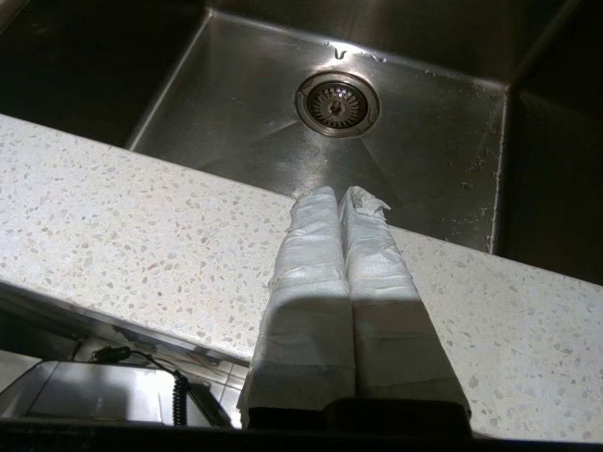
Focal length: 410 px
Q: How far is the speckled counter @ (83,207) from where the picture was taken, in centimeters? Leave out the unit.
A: 23
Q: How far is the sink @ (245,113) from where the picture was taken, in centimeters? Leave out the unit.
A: 55
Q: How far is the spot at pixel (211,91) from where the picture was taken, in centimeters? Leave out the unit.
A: 56
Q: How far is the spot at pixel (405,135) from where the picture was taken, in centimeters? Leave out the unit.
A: 55
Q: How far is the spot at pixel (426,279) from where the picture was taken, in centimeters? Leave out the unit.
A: 23
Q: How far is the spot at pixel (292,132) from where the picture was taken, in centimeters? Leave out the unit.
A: 54
